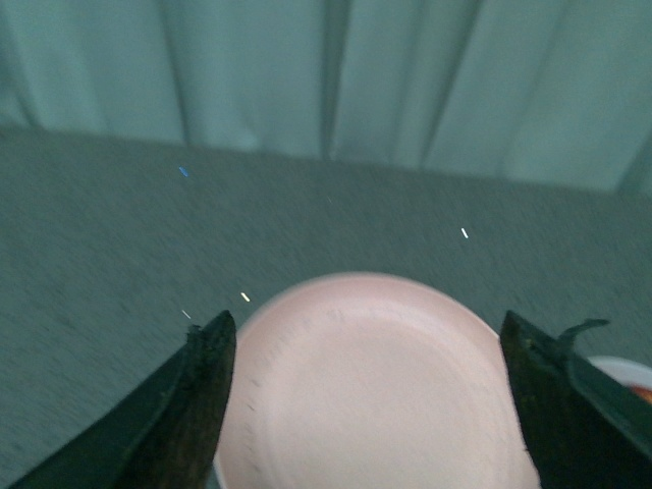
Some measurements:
[request] The plate at (370, 379) right of the gripper?
[reply] yes
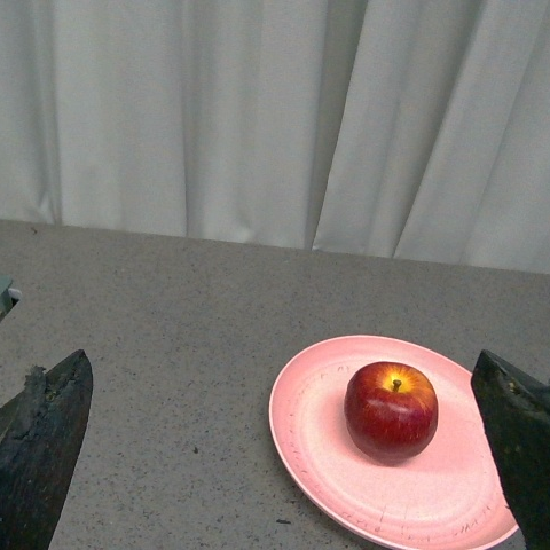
[request] The plate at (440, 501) right of the gripper?
[reply] yes
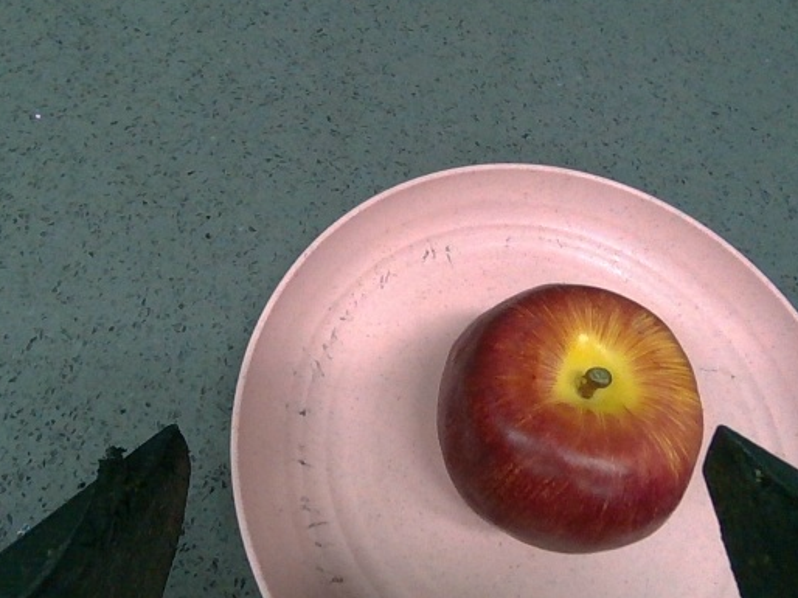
[request] The apple right of the gripper?
[reply] yes
